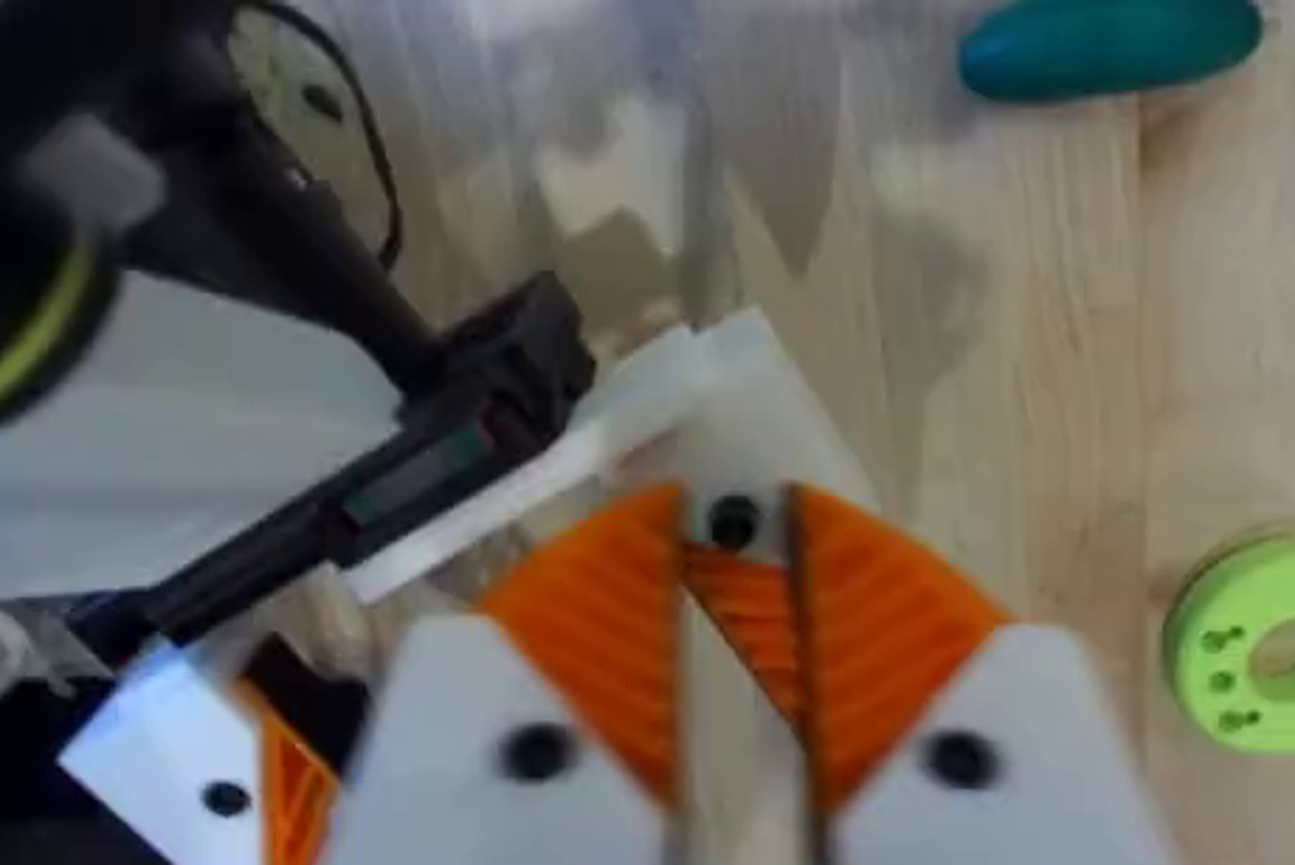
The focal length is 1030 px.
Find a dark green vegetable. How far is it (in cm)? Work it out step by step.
Pixel: (1057, 52)
Edge pixels: (961, 50), (1251, 50)
Span in the image = 1251 - 961 = 290 px
Actual span ≈ 8.5 cm
Distance from the camera = focal length · actual span / span in the image = 1030 · 8.5 / 290 = 30.2 cm
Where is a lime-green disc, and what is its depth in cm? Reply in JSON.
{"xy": [1276, 700], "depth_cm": 40.1}
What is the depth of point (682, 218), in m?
0.349
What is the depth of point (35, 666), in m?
1.196
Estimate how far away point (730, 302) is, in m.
0.361
